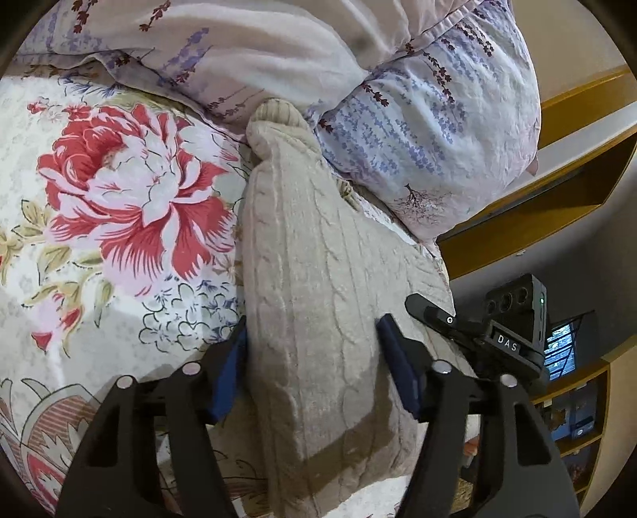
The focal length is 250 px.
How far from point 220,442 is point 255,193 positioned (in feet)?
0.421

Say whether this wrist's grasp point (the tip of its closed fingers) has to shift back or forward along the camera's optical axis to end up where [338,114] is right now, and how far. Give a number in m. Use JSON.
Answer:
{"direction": "forward", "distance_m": 0.096}

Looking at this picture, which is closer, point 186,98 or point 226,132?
point 186,98

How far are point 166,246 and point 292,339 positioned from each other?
0.233 feet

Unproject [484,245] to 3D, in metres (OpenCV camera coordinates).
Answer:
(1.135, -0.103, 1.378)

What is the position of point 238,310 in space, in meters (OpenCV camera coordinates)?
(-0.039, 0.025, 0.116)

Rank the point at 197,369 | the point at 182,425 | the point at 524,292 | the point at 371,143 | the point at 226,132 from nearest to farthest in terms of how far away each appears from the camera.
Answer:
the point at 182,425 < the point at 197,369 < the point at 226,132 < the point at 524,292 < the point at 371,143

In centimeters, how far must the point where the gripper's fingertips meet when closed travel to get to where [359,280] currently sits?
3.4

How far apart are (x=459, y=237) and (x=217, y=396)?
179.3 cm

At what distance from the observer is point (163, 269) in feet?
0.306

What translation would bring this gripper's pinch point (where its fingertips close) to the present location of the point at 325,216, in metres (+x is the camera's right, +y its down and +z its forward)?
(0.005, -0.060, 0.007)

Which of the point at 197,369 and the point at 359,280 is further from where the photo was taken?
the point at 359,280

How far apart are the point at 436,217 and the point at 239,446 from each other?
1.358 feet

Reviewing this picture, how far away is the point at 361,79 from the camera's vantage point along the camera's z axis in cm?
18.3

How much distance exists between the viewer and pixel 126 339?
0.069m

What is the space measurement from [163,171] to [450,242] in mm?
1785

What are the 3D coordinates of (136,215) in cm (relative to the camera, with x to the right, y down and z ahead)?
(-8.3, -2.1, 8.9)

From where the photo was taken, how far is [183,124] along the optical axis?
126 mm

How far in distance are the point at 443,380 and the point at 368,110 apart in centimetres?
24.8

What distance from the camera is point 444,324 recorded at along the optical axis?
0.171 metres

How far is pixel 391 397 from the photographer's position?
0.341 feet

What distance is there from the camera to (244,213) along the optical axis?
0.132m

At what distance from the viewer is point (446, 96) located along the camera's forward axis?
20.4 cm

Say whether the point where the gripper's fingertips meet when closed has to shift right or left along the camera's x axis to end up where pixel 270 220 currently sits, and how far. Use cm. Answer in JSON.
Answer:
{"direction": "left", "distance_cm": 2.3}

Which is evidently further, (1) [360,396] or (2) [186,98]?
(2) [186,98]

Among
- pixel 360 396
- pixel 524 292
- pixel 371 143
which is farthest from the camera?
pixel 371 143

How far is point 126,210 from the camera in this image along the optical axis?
0.279 feet
